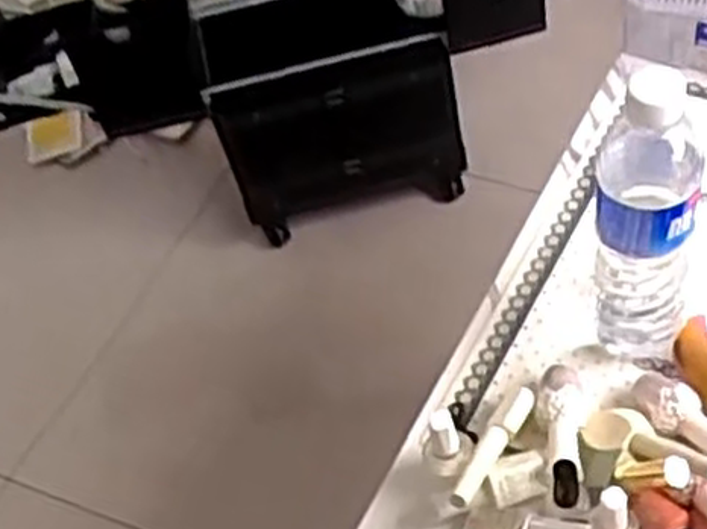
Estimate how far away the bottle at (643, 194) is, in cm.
67.0
